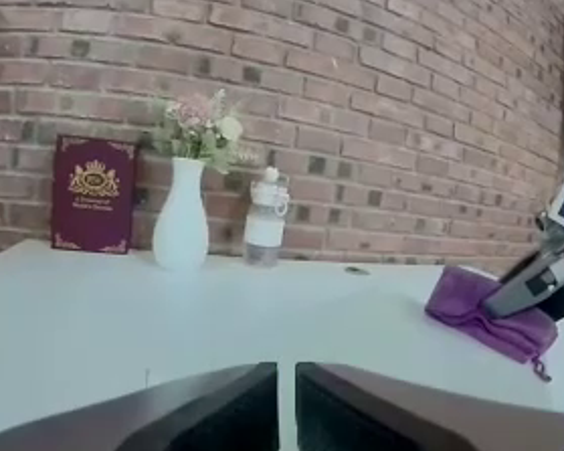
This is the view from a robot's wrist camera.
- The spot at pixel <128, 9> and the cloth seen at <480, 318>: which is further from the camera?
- The spot at pixel <128, 9> is the farther one.
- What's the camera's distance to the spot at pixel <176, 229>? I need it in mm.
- That's 520 millimetres.
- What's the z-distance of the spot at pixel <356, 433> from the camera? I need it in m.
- Estimated at 0.073 metres.
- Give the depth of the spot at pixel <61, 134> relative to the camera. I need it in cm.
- Around 48.7 centimetres.
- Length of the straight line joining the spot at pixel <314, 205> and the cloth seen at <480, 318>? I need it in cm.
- 47.7 centimetres
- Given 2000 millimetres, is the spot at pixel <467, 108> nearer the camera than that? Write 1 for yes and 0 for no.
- 1
